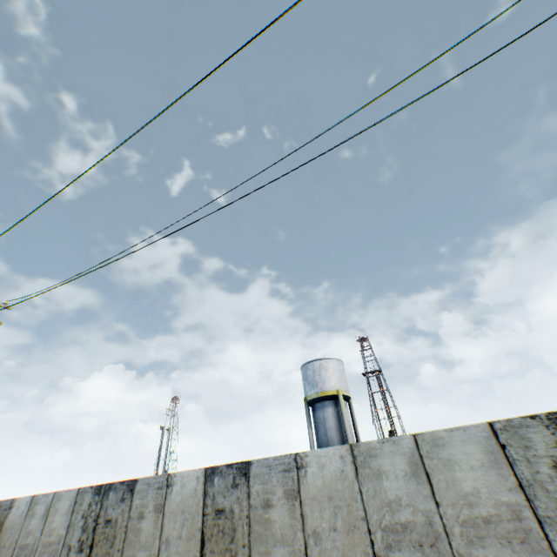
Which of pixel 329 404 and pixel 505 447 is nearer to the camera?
pixel 505 447

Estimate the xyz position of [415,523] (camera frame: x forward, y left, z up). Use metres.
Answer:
(4.50, -2.21, -3.96)

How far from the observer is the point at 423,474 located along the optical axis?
187 inches

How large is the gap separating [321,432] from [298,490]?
19305mm

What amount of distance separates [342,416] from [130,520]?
60.9 ft

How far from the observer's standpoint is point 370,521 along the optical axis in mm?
4781

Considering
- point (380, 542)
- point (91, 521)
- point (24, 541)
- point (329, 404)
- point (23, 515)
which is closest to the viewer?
point (380, 542)

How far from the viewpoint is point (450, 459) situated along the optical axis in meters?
4.68

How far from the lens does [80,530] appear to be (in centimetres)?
764

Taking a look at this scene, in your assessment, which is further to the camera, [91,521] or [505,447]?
[91,521]

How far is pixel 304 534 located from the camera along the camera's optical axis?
16.9 feet

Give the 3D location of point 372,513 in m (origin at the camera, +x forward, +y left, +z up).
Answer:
(4.83, -1.62, -4.07)

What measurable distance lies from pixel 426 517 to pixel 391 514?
0.54 metres

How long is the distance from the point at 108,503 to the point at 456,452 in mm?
8837

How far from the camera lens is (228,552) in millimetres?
5605

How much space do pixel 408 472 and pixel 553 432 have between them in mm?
2280

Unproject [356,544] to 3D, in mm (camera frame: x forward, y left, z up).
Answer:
(4719, -1320, -4505)

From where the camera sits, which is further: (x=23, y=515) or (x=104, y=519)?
(x=23, y=515)

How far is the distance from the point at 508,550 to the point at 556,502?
37.4 inches

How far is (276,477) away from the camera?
588 cm

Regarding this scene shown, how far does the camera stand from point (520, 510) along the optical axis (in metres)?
4.04

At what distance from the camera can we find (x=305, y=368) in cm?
2586

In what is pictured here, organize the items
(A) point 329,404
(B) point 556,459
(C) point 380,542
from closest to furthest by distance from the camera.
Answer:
(B) point 556,459 → (C) point 380,542 → (A) point 329,404
